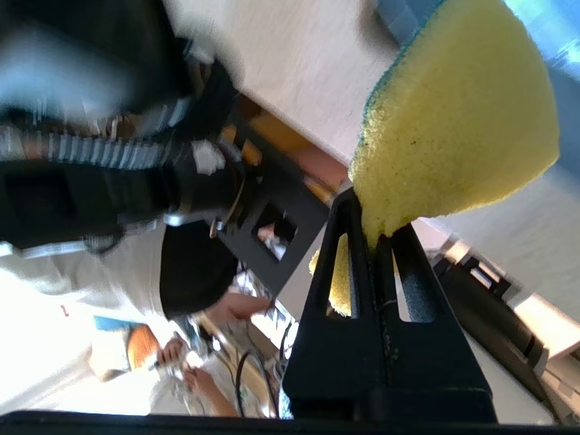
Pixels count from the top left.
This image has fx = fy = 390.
Of the surface at (x=98, y=199) and the surface at (x=211, y=260), which one is farther from the camera? -> surface at (x=211, y=260)
The surface at (x=103, y=180) is how far from the camera? Give it in centimetres. Number only. -> 35.4
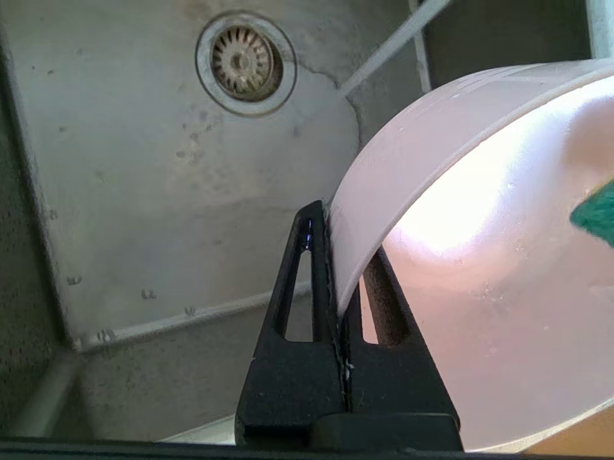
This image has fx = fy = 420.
The round drain strainer at (x=245, y=63) is how far from the camera? Give it in centimetres. Number only. -> 47.8
